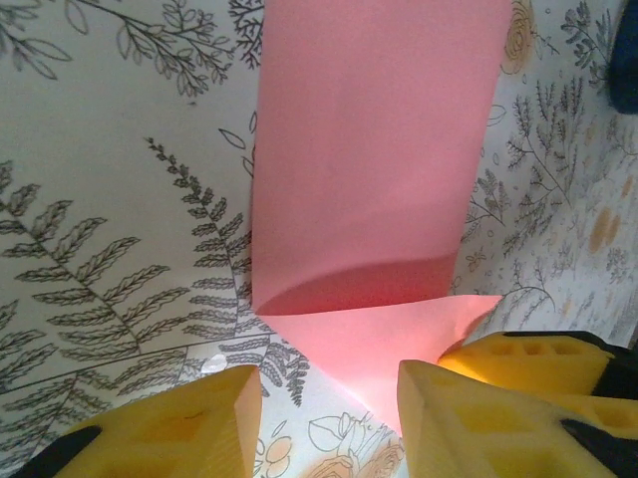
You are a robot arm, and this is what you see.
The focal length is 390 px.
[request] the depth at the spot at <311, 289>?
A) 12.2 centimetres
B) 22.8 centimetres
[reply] A
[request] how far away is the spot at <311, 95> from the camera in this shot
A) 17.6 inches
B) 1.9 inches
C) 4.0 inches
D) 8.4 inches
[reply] C
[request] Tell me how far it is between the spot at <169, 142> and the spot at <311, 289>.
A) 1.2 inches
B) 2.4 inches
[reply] B
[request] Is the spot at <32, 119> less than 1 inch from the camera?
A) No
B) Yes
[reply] A
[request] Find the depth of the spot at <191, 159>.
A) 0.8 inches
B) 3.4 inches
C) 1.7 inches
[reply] B
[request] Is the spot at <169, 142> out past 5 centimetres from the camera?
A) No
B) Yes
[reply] B
